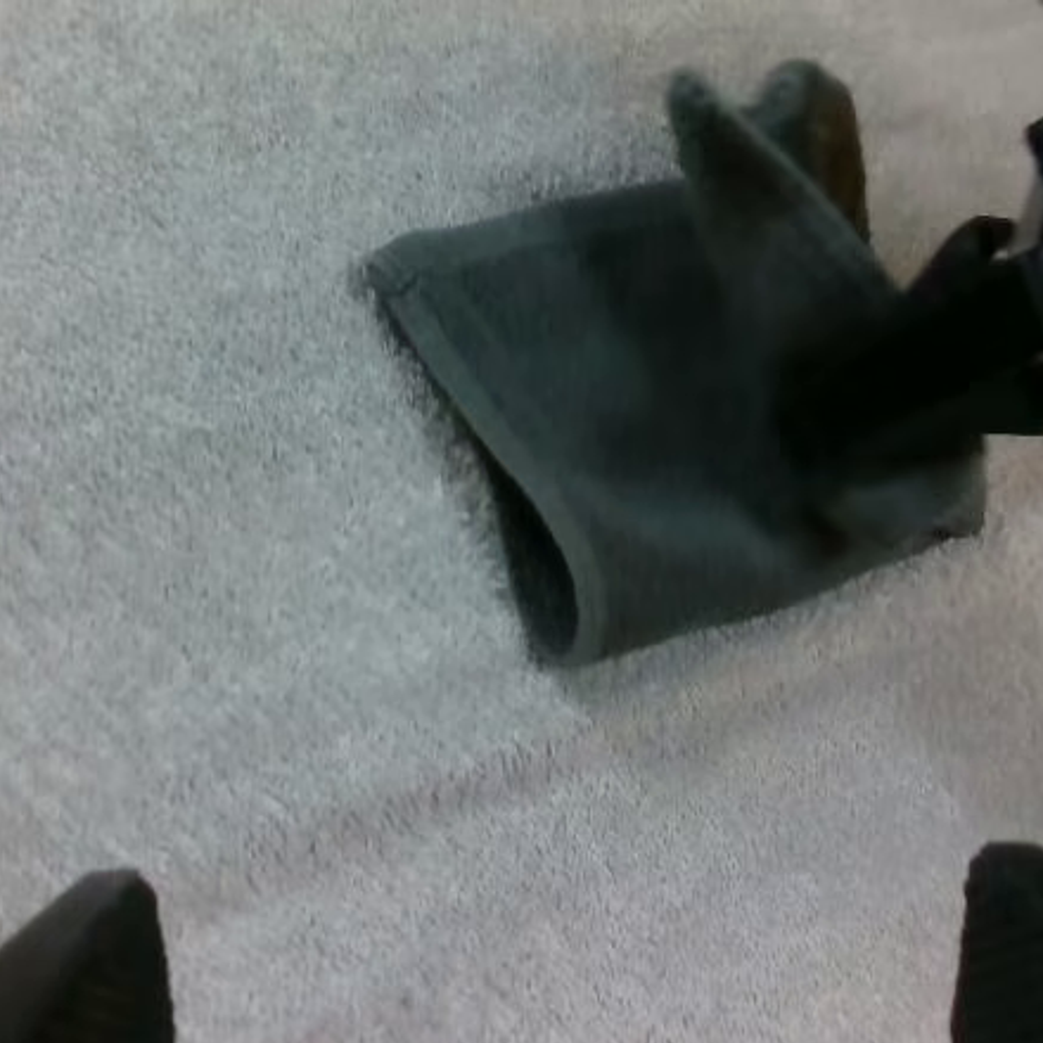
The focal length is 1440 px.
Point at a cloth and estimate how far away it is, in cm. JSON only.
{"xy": [615, 337], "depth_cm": 41.9}
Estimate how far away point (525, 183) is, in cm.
43.1
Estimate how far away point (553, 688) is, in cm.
38.2
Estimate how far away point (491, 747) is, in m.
0.369
